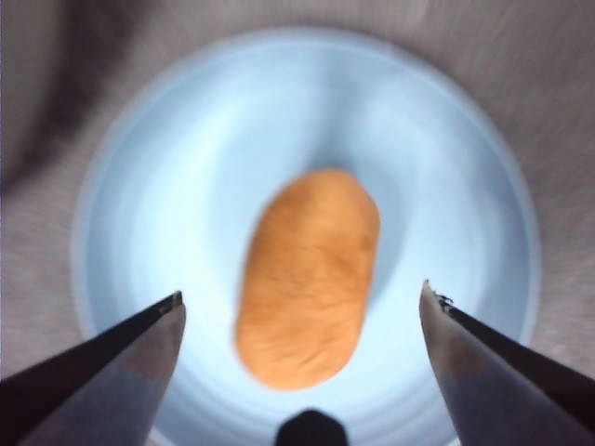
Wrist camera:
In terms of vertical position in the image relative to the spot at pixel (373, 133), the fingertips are further down.
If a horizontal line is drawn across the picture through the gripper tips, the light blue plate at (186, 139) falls above it.
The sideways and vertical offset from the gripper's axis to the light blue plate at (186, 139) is 0.054 m left and 0.038 m up.
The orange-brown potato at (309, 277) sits 0.017 m from the gripper's fingertips.
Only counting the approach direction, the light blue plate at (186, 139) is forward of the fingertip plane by 0.079 m.
